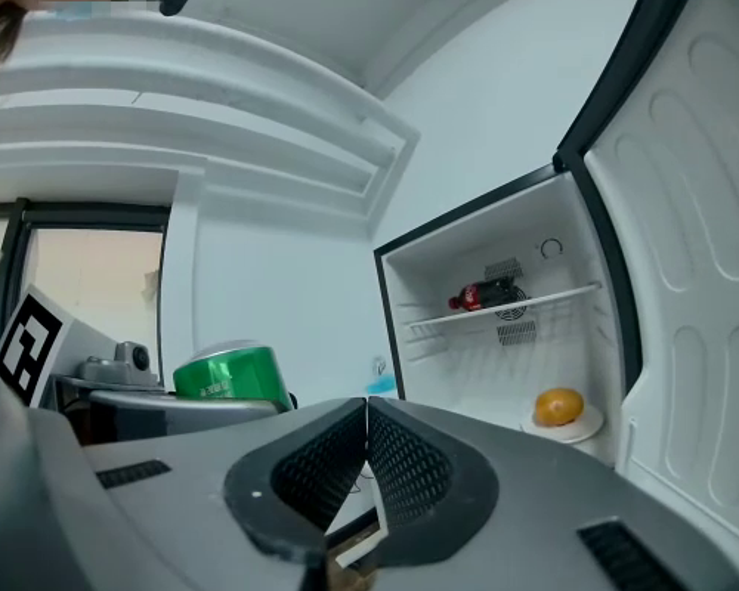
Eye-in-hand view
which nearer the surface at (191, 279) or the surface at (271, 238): The surface at (191, 279)
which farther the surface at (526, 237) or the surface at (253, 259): The surface at (253, 259)
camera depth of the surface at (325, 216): 1180 millimetres
